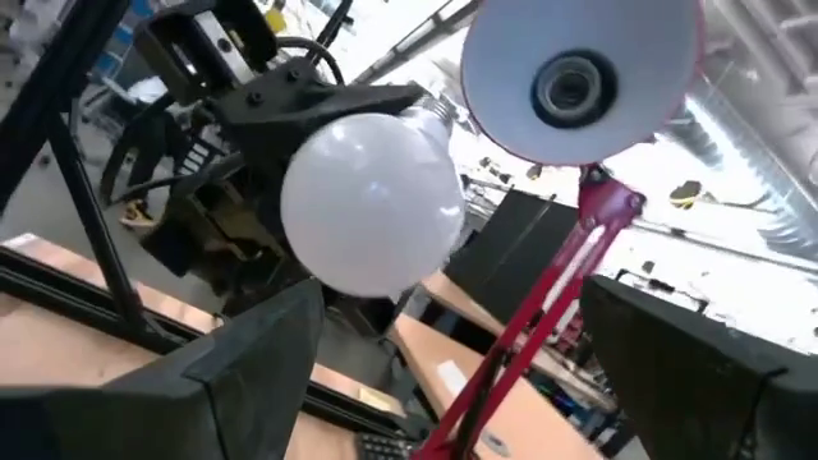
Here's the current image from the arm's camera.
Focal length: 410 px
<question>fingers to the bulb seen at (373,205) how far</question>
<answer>0.035 meters.</answer>
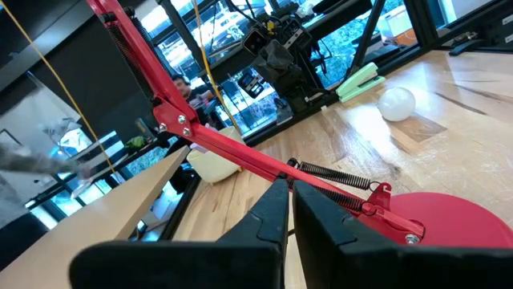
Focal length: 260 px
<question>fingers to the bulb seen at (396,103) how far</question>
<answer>0.420 meters.</answer>
